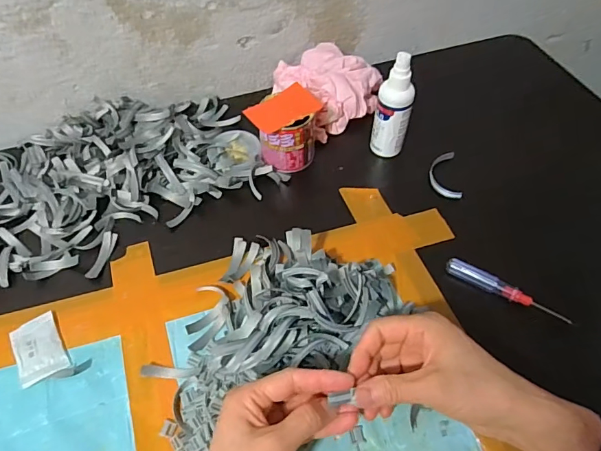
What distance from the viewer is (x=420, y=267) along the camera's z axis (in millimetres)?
465

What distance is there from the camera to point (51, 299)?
446 millimetres

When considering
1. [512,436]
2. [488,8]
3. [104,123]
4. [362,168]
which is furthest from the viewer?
[488,8]

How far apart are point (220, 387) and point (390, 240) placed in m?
0.230

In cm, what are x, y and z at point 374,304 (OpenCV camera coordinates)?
(6.7, 7.2, 40.8)

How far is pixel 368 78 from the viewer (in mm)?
580

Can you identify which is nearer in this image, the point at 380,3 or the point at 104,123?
the point at 104,123

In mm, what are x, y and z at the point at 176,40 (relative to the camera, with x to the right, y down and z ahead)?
(-152, -227, 544)

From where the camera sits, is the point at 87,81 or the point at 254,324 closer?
the point at 254,324

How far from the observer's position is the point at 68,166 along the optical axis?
522 millimetres

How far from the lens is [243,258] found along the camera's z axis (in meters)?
0.464

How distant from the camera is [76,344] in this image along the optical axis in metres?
0.409

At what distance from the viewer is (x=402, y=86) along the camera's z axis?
0.483 metres

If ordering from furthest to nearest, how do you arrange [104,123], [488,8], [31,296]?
1. [488,8]
2. [104,123]
3. [31,296]

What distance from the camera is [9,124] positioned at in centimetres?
55.1

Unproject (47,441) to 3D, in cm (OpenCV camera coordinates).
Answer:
(-20.9, 17.7, 36.3)

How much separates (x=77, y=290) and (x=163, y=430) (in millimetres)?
175

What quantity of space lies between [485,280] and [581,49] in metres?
0.587

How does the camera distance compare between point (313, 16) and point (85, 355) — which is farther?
point (313, 16)

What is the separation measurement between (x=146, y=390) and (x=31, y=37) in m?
0.398

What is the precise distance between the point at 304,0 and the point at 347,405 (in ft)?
1.563

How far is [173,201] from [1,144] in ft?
0.850

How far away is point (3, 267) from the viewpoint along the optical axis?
453mm
